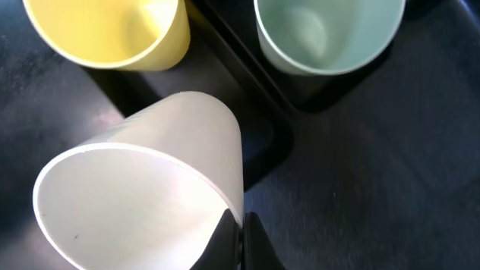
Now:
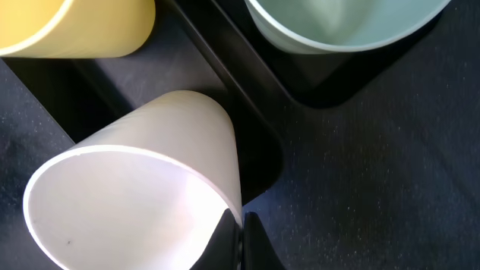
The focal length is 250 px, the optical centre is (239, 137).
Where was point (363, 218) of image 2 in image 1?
[346, 203]
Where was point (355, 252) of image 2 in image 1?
[340, 231]
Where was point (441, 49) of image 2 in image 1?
[398, 74]
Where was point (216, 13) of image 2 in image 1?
[235, 42]
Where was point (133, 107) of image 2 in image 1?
hidden
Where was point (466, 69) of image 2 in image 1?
[416, 89]
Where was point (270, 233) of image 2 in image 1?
[272, 214]
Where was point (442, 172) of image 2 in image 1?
[404, 166]
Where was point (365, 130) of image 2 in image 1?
[346, 132]
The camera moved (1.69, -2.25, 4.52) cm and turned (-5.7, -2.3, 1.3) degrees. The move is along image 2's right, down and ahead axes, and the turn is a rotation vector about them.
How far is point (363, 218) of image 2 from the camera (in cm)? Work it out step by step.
Match in image 1: (346, 203)
Lens distortion: small
Corrected for the turn = (346, 203) rotated by (5.7, 2.3, -1.3) degrees = (357, 175)
Disparity in y = 175 - 218 = -43 px
Pixels from centre = 175 - 137 = 38 px
Depth = (focal length · move down - pixels from centre · move ahead) / disparity = (250 · (-2.25) - 38 · 4.52) / (-43) = (-562.5 - 171.76) / (-43) = -734.26 / (-43) = 17.1 cm
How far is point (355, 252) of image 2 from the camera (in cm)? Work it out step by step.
Match in image 1: (340, 231)
Lens distortion: small
Corrected for the turn = (340, 231) rotated by (5.7, 2.3, -1.3) degrees = (350, 203)
Disparity in y = 203 - 252 = -49 px
Pixels from centre = 203 - 137 = 66 px
Depth = (focal length · move down - pixels from centre · move ahead) / disparity = (250 · (-2.25) - 66 · 4.52) / (-49) = (-562.5 - 298.32) / (-49) = -860.82 / (-49) = 17.6 cm
